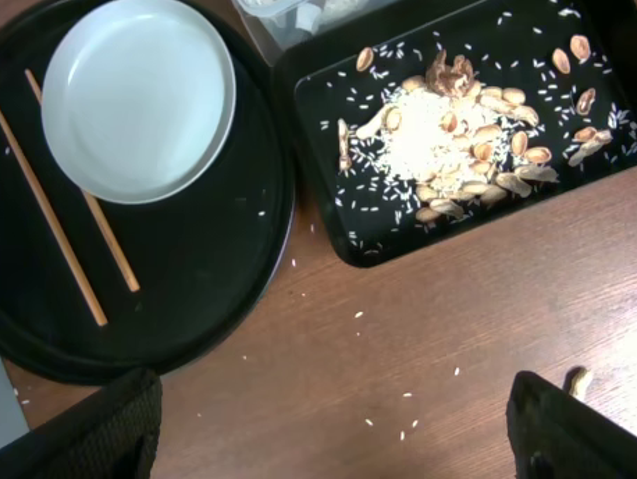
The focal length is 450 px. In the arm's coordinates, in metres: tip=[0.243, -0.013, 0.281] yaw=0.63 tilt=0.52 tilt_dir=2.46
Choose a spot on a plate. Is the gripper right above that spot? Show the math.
Plate: at (138, 103)
Where the gripper would land: (381, 293)
Gap right in the image: about -0.224 m
Gap up in the image: about 0.171 m
Image right, in the arm's axes = (cos(yaw), sin(yaw)) = (cos(0.63), sin(0.63)) = (0.808, 0.589)
Image up, in the arm's axes = (-sin(yaw), cos(yaw)) = (-0.589, 0.808)
Move = gap right * image right + gap up * image up = -0.224 * (0.808, 0.589) + 0.171 * (-0.589, 0.808) = (-0.282, 0.006) m
New position = tip + move = (0.243, -0.013) + (-0.282, 0.006) = (-0.039, -0.007) m
Distance to move = sqrt((-0.282)^2 + 0.006^2) = 0.282 m
Lined up (within 0.02 m)? 0.282 >= 0.02, so no
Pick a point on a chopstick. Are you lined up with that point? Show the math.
Chopstick: at (77, 270)
Where the gripper would land: (381, 293)
Gap right in the image: about -0.281 m
Gap up in the image: about 0.015 m
Image right, in the arm's axes = (cos(yaw), sin(yaw)) = (cos(0.63), sin(0.63)) = (0.808, 0.589)
Image up, in the arm's axes = (-sin(yaw), cos(yaw)) = (-0.589, 0.808)
Move = gap right * image right + gap up * image up = -0.281 * (0.808, 0.589) + 0.015 * (-0.589, 0.808) = (-0.236, -0.153) m
New position = tip + move = (0.243, -0.013) + (-0.236, -0.153) = (0.007, -0.166) m
Distance to move = sqrt((-0.236)^2 + (-0.153)^2) = 0.281 m
Lined up (within 0.02 m)? 0.281 >= 0.02, so no
